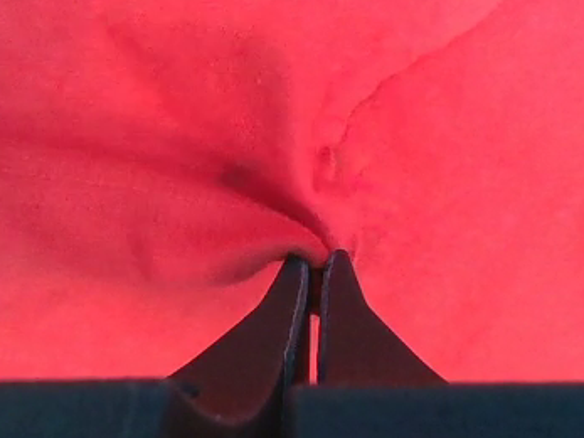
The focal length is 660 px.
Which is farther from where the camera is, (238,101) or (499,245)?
(499,245)

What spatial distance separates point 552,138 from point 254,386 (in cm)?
12.7

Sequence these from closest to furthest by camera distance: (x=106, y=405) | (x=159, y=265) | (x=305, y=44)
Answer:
(x=106, y=405) < (x=305, y=44) < (x=159, y=265)

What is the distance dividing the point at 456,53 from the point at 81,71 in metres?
0.092

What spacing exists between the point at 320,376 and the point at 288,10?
0.097 meters

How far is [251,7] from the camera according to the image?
154mm

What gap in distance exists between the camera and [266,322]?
10.4 centimetres

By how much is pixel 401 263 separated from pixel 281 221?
0.128 feet

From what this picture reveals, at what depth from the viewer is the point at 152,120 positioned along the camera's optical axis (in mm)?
166

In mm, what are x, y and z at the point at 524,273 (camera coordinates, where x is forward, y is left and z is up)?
(189, -68, -16)

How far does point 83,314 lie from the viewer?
185 millimetres

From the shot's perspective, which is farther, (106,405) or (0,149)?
(0,149)

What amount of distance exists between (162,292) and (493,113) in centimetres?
10.0

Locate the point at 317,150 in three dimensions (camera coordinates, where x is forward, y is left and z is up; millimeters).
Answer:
(165, -7, 17)

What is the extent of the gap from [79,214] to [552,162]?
0.125 metres

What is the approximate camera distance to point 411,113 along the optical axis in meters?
0.169

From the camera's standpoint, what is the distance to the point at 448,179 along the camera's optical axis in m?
0.175

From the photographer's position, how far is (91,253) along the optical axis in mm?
175

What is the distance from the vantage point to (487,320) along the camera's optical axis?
193mm

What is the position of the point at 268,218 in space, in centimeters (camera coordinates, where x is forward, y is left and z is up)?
(16.6, 0.6, 0.0)

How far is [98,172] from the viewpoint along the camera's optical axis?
167mm

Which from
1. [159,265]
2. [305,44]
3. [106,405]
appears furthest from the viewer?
[159,265]
